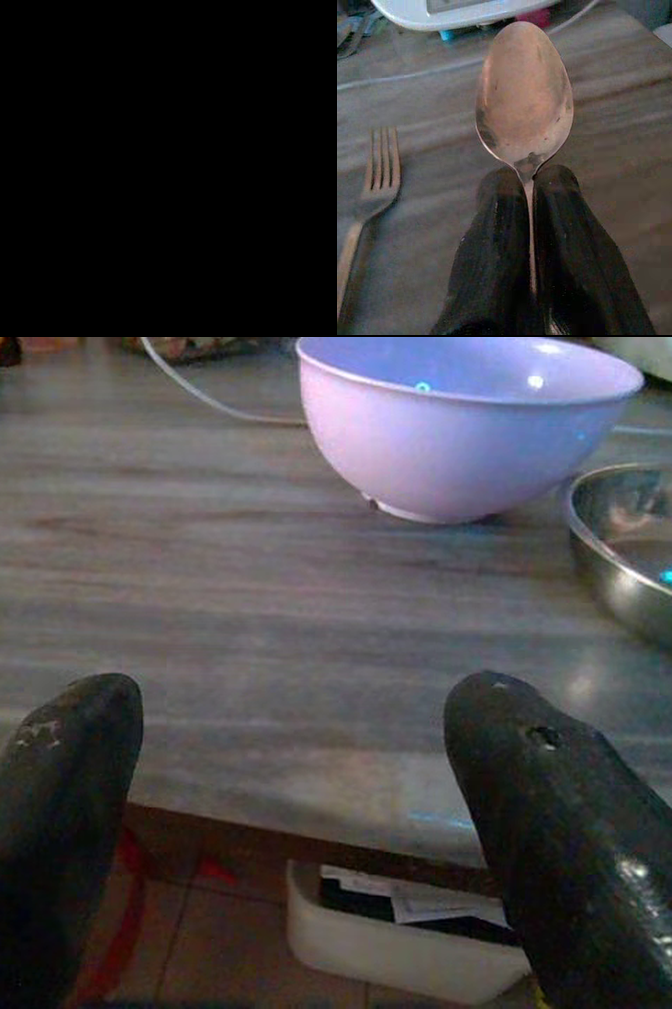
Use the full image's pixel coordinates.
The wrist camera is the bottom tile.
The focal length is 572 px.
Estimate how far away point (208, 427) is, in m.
0.402
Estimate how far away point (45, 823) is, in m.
0.063
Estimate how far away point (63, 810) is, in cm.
6.6
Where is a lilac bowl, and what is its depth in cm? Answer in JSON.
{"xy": [458, 423], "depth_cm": 20.6}
